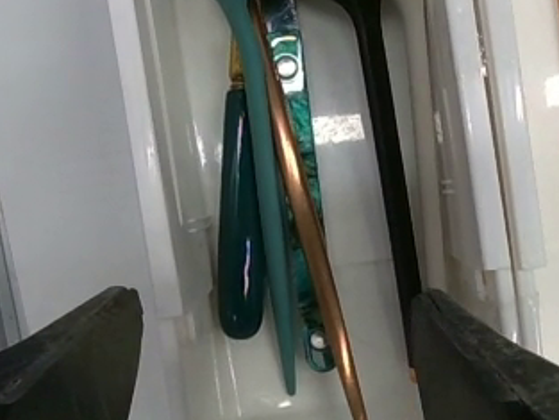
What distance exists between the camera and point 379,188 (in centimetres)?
24.1

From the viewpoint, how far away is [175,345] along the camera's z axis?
0.19 metres

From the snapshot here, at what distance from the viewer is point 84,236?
252mm

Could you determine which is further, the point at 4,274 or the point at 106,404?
the point at 4,274

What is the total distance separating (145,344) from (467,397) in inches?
6.65

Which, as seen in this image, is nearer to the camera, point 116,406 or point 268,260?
point 116,406

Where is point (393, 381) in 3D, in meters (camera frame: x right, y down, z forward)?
(0.040, 0.060, 0.244)

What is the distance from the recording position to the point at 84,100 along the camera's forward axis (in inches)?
9.88

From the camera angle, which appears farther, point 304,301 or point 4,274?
point 4,274

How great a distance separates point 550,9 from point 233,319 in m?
0.15

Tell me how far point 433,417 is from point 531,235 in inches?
2.74

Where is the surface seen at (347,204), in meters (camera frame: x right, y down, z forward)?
(0.024, -0.002, 0.242)

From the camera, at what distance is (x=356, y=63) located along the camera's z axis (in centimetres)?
24.0

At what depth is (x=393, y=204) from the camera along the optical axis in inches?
8.95

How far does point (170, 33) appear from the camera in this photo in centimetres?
22.8

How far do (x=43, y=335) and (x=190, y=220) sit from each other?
0.340 feet

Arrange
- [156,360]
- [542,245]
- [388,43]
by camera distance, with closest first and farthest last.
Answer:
[542,245] < [388,43] < [156,360]

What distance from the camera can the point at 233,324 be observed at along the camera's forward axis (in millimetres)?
235

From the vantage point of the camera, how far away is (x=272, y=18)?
231mm

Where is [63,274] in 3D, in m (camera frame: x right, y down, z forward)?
(-0.078, 0.023, 0.253)

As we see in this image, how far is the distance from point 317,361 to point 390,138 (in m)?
0.08

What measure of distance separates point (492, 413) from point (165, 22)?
17.2 centimetres

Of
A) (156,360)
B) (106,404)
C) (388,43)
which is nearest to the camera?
(106,404)
